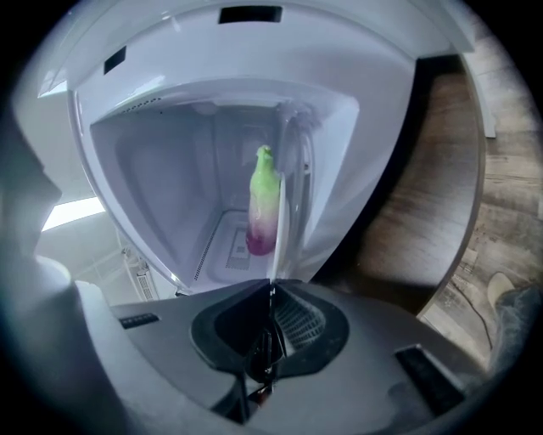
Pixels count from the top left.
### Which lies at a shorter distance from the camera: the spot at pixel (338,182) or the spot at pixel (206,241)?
The spot at pixel (338,182).

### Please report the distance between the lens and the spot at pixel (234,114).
0.229 m.

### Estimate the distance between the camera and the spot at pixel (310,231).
0.093 m.

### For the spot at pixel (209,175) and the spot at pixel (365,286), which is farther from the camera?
The spot at pixel (209,175).

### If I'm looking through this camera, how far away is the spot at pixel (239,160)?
0.304 m.

